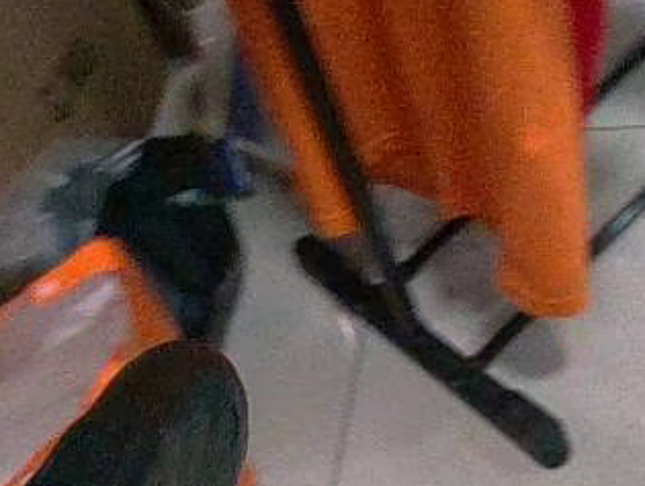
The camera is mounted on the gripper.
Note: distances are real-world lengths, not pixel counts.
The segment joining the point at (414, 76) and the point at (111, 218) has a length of 55.0 centimetres.
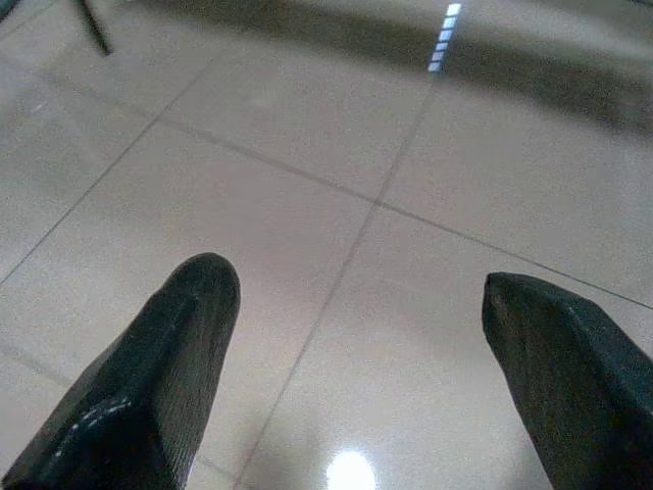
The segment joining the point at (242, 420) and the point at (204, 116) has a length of 66.8 centimetres.
